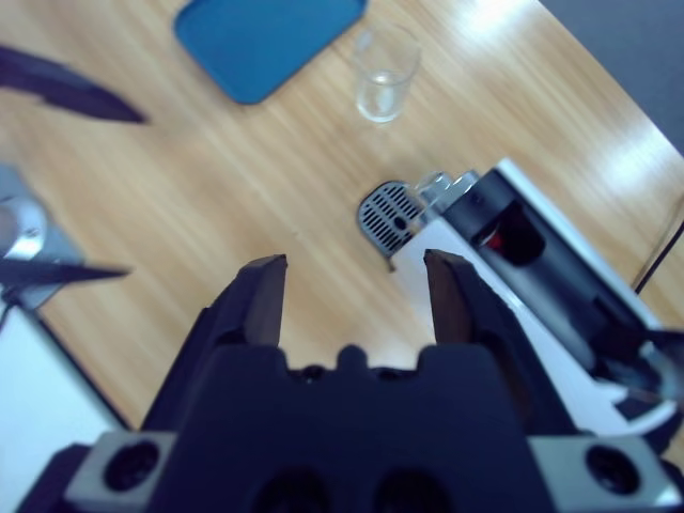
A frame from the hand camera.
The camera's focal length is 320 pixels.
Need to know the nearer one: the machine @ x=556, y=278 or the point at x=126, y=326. The machine @ x=556, y=278.
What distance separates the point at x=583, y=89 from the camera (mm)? 423 mm.
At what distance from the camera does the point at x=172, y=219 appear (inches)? 16.5 in.
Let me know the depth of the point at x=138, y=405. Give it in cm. 40.9 cm.
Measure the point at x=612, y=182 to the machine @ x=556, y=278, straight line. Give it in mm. 337 mm.
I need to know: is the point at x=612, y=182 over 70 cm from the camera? No.
